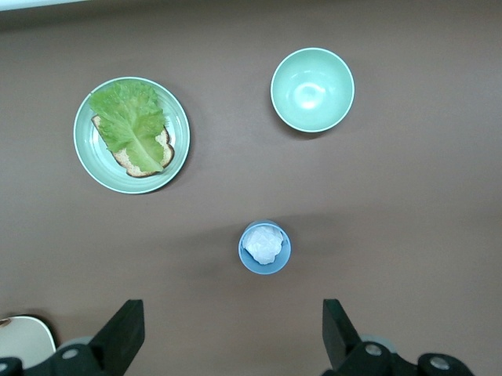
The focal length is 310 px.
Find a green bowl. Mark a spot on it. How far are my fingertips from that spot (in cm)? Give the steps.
Where the fingertips would meet: at (234, 306), depth: about 16.4 cm
Green bowl: at (312, 81), depth: about 52.6 cm
Forward = object depth - fingertip depth = 52.6 - 16.4 = 36.2 cm
Right of the fingertips: about 11.3 cm
Down from the fingertips: about -25.3 cm
Straight-line distance = sqrt(forward^2 + right^2 + down^2) = sqrt(36.2^2 + 11.3^2 + (-25.3)^2) = 45.6 cm
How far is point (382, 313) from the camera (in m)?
0.576
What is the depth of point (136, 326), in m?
0.141
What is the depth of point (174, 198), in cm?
55.4
